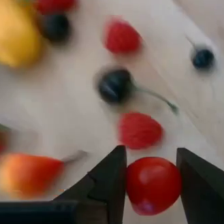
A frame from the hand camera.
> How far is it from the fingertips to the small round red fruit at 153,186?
2.5 cm
